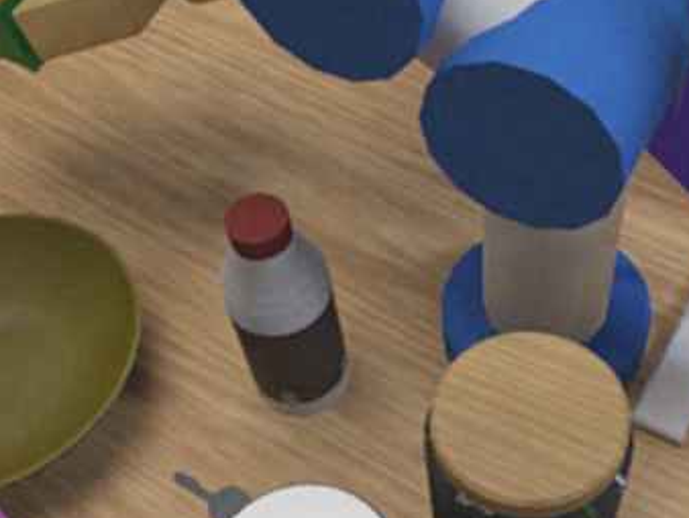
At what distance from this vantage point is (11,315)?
2.047ft

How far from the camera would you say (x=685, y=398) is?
1.729 ft

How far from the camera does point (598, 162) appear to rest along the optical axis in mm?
378

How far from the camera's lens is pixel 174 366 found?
1.946 feet

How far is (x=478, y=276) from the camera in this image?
564 millimetres

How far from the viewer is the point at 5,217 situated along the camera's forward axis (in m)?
0.617

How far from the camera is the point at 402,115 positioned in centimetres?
69.6
